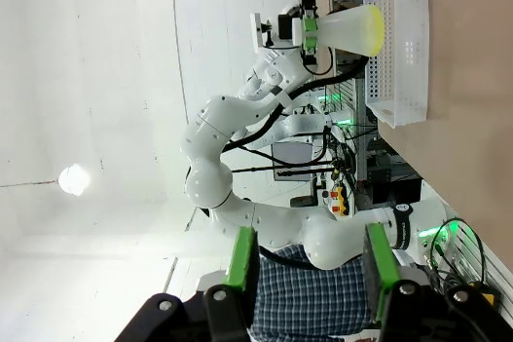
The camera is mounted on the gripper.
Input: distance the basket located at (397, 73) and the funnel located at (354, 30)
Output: Roughly 119 mm.
